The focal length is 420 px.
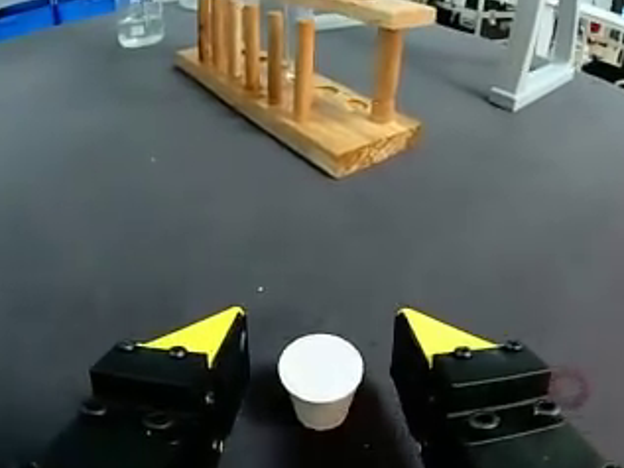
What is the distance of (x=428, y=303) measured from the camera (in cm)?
14.8

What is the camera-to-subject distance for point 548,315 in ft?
0.46

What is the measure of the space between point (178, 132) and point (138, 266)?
122 mm

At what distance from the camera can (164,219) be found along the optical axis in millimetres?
185

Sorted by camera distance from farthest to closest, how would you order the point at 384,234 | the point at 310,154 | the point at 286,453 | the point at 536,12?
1. the point at 536,12
2. the point at 310,154
3. the point at 384,234
4. the point at 286,453

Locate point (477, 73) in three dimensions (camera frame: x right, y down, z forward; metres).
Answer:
(0.164, -0.154, 0.363)

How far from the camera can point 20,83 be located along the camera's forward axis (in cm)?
34.1

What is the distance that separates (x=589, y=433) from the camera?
9.8 centimetres

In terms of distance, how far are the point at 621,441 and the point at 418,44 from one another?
0.45 meters

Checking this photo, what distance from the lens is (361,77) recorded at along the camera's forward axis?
343mm

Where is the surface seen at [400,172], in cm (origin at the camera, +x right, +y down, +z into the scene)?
(4.8, -3.3, 22.1)

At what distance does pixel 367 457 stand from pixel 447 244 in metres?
0.10

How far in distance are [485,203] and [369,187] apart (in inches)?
2.39

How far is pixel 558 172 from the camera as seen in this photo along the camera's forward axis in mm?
221

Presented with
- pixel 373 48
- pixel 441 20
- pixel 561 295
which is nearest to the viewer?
pixel 561 295

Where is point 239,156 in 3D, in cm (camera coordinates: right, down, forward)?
(-4.2, -4.4, 23.2)

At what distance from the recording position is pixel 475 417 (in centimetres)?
7.1

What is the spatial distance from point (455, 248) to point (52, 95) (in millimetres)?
354

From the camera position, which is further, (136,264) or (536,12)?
(536,12)

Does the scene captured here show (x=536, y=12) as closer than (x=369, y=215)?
No

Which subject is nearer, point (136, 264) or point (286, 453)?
point (286, 453)

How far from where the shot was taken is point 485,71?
36.8 centimetres

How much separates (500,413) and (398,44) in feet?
0.62
